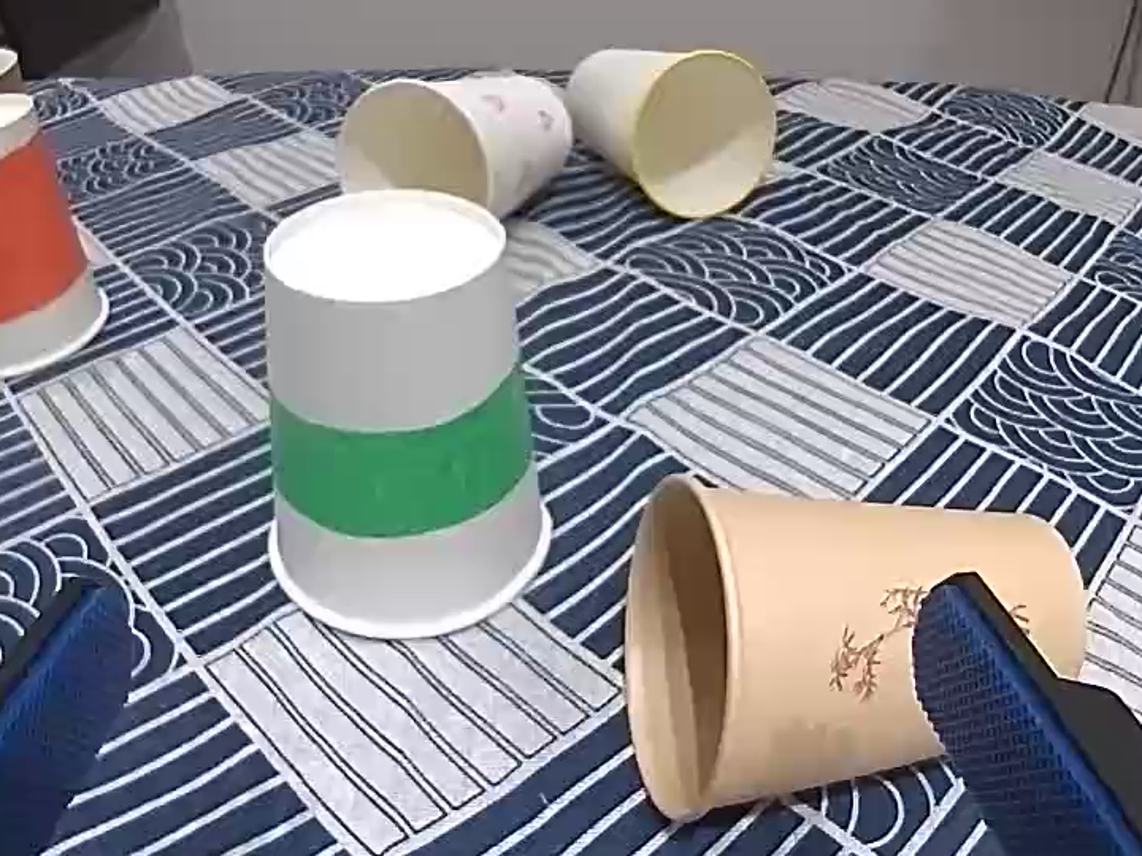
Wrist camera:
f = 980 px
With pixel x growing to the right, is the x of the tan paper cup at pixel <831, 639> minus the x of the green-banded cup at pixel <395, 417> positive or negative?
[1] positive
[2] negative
[1] positive
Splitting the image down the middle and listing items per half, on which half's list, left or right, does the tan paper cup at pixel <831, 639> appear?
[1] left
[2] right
[2] right
